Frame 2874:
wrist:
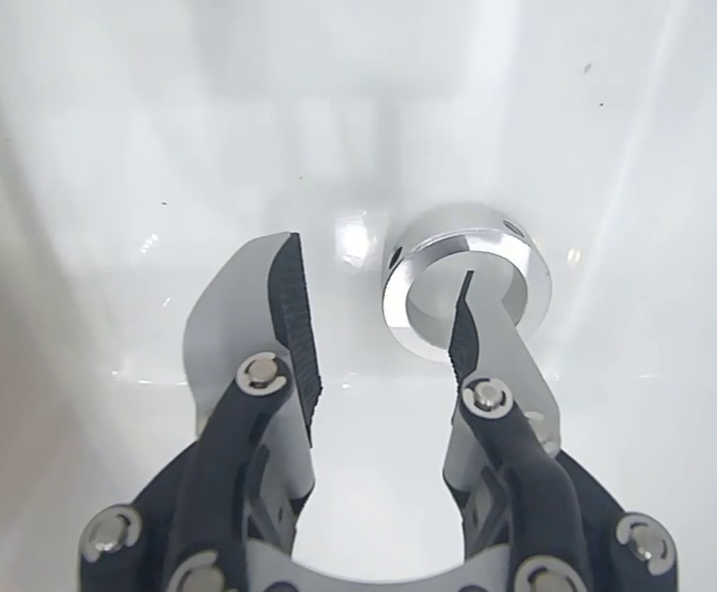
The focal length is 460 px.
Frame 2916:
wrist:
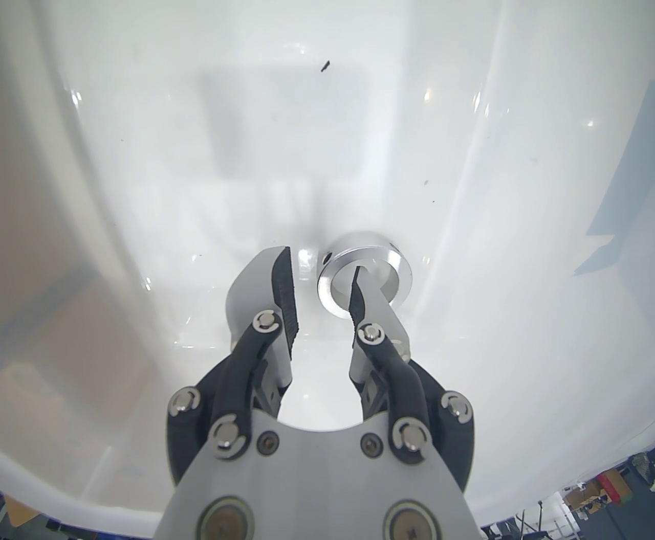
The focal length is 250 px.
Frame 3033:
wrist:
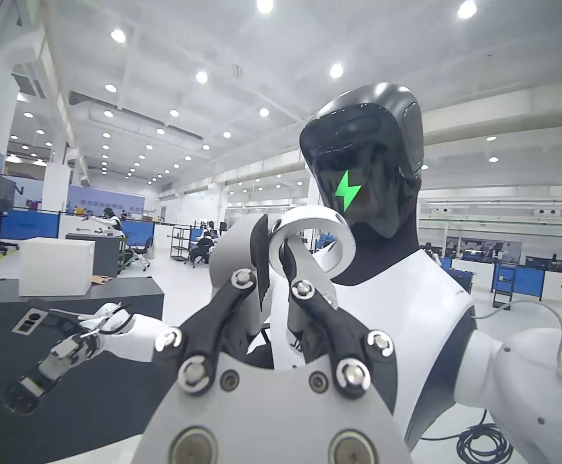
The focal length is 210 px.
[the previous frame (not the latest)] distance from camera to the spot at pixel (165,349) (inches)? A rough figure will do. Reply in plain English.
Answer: The distance between the lens and the spot at pixel (165,349) is 6 inches.
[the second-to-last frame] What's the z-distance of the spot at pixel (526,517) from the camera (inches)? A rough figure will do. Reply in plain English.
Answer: The estimated depth of the spot at pixel (526,517) from the camera is 108 inches.
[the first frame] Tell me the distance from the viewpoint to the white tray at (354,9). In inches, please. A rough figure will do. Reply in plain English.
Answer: The camera depth at the white tray at (354,9) is 4 inches.
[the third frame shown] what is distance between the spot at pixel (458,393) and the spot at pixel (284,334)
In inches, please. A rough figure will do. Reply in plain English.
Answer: The distance from the spot at pixel (458,393) to the spot at pixel (284,334) is 9 inches.
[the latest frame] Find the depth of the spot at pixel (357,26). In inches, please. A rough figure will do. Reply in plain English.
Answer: Seen from the camera, the spot at pixel (357,26) lies at a depth of 123 inches.
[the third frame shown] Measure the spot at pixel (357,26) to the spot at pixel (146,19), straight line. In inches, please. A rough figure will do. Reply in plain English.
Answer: Measured point to point, the spot at pixel (357,26) and the spot at pixel (146,19) are 141 inches apart.
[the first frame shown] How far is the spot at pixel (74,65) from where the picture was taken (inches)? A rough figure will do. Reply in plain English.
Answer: The spot at pixel (74,65) is at a depth of 4 inches.
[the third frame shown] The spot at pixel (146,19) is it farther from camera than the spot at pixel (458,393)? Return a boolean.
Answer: true
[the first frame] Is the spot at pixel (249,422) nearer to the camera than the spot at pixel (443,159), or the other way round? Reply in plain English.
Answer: Looking at the spot at pixel (443,159) and the spot at pixel (249,422), the camera sits closer to the spot at pixel (249,422).
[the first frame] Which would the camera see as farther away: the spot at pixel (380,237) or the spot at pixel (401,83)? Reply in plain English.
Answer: Of the two, the spot at pixel (380,237) and the spot at pixel (401,83), the farther is the spot at pixel (380,237).
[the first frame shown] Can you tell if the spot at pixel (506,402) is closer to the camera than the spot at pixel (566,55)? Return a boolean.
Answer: true
